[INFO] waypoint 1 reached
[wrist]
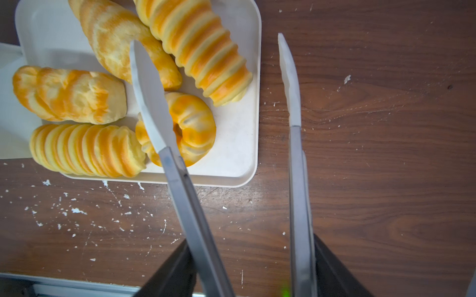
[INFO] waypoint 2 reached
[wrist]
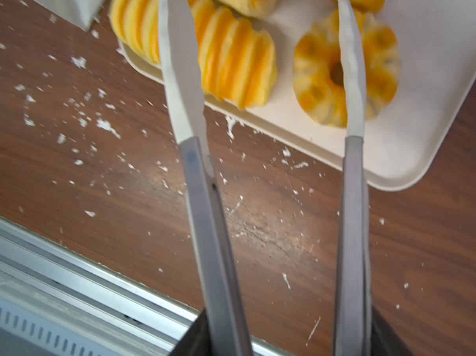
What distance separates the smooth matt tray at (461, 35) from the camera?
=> About 8.7 inches
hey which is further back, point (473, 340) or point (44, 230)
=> Point (44, 230)
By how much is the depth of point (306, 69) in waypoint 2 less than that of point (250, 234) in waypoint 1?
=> 2.1 inches
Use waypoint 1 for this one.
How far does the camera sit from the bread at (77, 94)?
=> About 8.0 inches
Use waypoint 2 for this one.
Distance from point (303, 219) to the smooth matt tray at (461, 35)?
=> About 8.9 inches
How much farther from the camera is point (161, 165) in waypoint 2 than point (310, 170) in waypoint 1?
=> 2.4 inches
